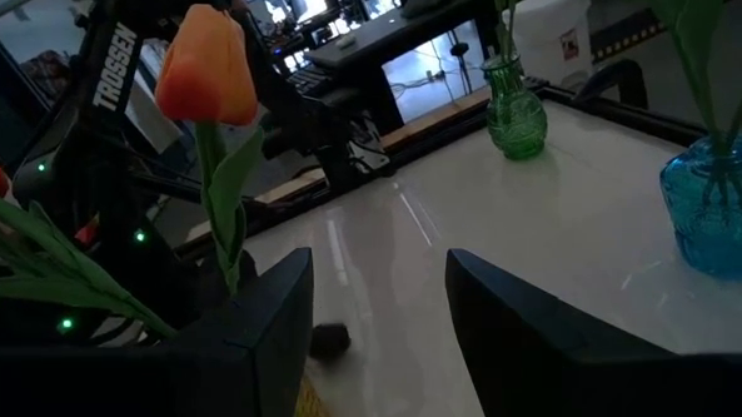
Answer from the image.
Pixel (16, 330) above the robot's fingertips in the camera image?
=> No.
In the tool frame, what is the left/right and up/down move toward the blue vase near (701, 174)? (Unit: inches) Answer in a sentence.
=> To center the blue vase near (701, 174) on the tool axis, the gripper moves 9.3 in to the right and 1.2 in down.
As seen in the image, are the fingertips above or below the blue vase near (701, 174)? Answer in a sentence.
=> In the image, the fingertips are below the blue vase near (701, 174).
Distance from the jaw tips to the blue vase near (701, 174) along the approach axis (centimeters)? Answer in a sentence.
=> The approach depth from the fingertips to the blue vase near (701, 174) is about 17.1 cm.
